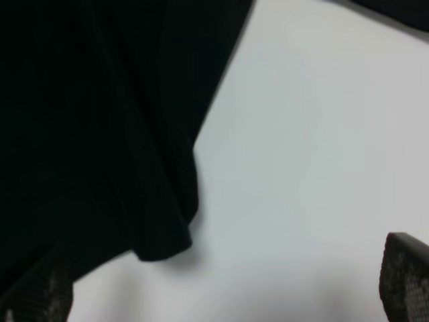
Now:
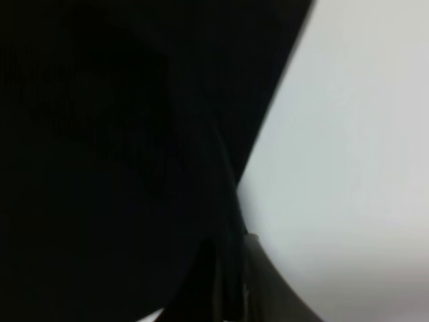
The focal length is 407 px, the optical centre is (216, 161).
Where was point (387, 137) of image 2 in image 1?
[298, 126]
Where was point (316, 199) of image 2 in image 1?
[246, 172]
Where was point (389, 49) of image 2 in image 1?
[300, 61]
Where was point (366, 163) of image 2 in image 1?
[283, 145]
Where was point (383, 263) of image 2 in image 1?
[295, 224]
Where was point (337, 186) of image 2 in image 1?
[261, 162]
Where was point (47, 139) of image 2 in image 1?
[35, 114]
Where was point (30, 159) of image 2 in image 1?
[20, 130]
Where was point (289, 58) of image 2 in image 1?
[227, 63]
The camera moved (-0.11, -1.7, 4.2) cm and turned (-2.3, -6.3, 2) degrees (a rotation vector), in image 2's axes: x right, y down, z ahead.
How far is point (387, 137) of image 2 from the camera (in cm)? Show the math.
In image 1: (298, 126)
Lens distortion: small
With the camera's turn undone = (298, 126) rotated by (2.3, 6.3, -2) degrees = (345, 104)
Shift in x = 345 − 387 = -42 px
Pixels from centre = 345 − 216 = 129 px
Depth = (focal length × move right − pixels from centre × move ahead) / shift = (407 × (-0.11) − 129 × 4.2) / (-42) = (-44.77 − 541.8) / (-42) = -586.57 / (-42) = 14.0 cm
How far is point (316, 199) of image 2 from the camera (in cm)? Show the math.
In image 1: (246, 172)
Lens distortion: small
With the camera's turn undone = (246, 172) rotated by (2.3, 6.3, -2) degrees = (292, 154)
Shift in y = 154 − 199 = -45 px
Pixels from centre = 154 − 161 = -7 px
Depth = (focal length × move down − pixels from centre × move ahead) / shift = (407 × (-1.7) − (-7) × 4.2) / (-45) = (-691.9 − (-29.4)) / (-45) = -662.5 / (-45) = 14.7 cm
